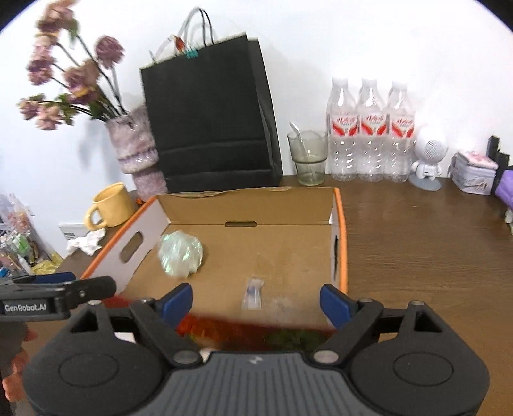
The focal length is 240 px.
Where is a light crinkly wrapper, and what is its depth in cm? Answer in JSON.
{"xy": [180, 252], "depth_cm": 31.3}
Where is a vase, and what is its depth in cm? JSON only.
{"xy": [132, 140], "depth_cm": 46.9}
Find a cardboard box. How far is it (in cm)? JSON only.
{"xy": [284, 237], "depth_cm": 37.9}
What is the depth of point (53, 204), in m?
0.894
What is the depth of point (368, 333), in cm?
7.0
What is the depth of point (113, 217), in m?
0.501
